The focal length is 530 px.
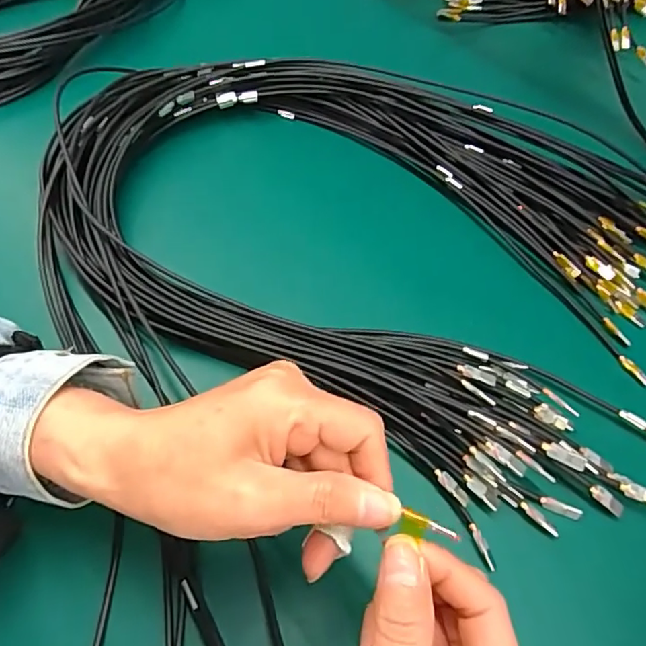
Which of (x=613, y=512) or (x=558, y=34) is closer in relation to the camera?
(x=613, y=512)

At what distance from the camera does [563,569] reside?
0.303 meters

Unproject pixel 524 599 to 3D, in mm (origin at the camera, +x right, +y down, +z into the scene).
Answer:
(110, 150, 299)

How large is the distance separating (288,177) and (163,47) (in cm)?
24.7

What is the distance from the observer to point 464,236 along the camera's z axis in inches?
16.86

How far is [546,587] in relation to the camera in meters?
0.300

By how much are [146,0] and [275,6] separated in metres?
0.158

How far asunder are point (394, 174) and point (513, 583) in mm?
317

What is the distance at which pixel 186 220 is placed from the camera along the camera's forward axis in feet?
1.494

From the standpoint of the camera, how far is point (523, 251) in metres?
0.412

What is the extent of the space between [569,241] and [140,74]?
396mm

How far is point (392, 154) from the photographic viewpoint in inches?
18.08

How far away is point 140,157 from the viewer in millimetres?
442

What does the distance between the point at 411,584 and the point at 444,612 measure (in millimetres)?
41

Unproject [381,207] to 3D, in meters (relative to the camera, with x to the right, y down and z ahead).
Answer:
(0.051, -0.101, 0.453)

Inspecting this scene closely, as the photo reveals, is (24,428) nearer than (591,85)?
Yes

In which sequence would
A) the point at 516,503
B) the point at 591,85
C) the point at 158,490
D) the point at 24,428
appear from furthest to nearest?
the point at 591,85 → the point at 516,503 → the point at 24,428 → the point at 158,490

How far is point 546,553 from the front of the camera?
30.7 cm

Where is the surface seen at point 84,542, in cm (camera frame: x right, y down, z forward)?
(-12.9, 11.7, 30.0)

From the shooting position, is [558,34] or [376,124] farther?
[558,34]

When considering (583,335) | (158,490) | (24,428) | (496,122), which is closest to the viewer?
(158,490)

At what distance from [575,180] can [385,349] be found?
0.756 feet

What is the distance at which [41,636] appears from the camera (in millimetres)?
285
